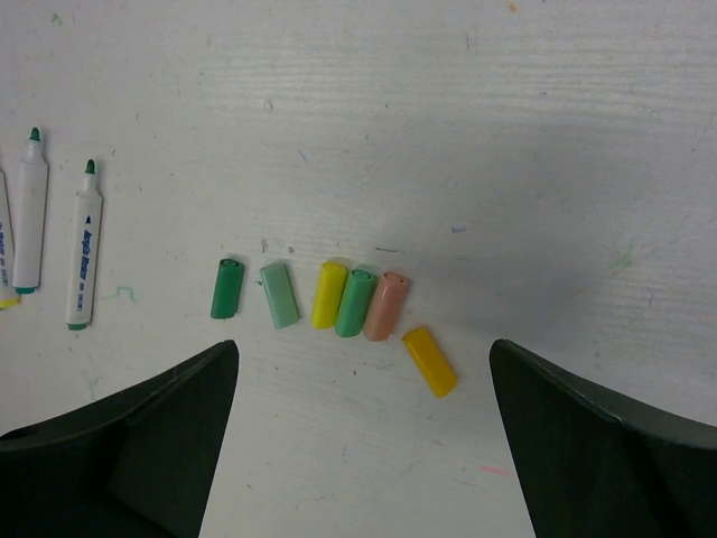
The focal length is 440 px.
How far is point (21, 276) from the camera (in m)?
0.279
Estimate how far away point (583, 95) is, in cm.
15.2
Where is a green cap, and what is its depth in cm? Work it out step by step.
Position in the image: (360, 290)
Edges: (344, 336), (365, 271)
Apparent size = sqrt((365 - 344)**2 + (336 - 271)**2) = 68 px
True size ~ 3.2 cm
Distance = focal length * true size / apparent size = 440 * 3.2 / 68 = 20.7 cm
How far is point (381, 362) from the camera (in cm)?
21.4
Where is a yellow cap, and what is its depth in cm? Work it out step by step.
Position in the image: (419, 342)
Edges: (411, 330), (449, 391)
Apparent size = sqrt((449 - 411)**2 + (391 - 330)**2) = 72 px
True size ~ 3.2 cm
Distance = focal length * true size / apparent size = 440 * 3.2 / 72 = 19.6 cm
